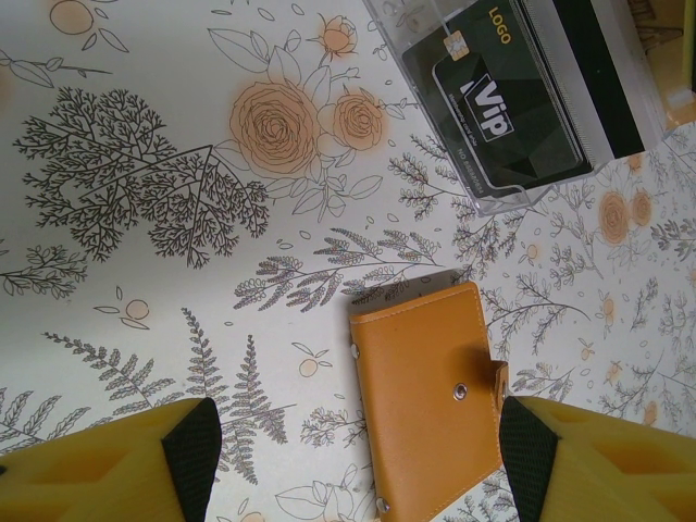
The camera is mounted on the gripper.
Operator: What's the left-right separation from the fingertips to the black card at pixel (505,109)?
a: 7.0 cm left
b: 7.0 cm right
Robot: b: 7.0 cm right
Operator: How far is the black card at pixel (505,109) beyond where the jaws currently end, along the gripper axis?
a: 14.1 cm
b: 24.7 cm
Robot: a: 14.1 cm
Operator: How far are the tips of the gripper jaws from the holder at pixel (430,401)?
a: 11.9 cm
b: 7.3 cm
c: 4.5 cm
Robot: a: 11.9 cm
